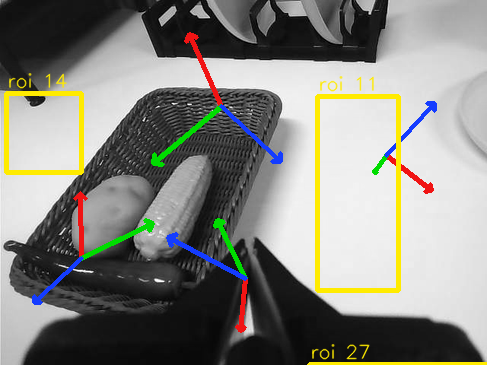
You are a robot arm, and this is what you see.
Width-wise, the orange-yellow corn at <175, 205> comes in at 4.6 cm.
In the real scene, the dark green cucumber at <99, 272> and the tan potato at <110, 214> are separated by 5.3 cm, point to point.
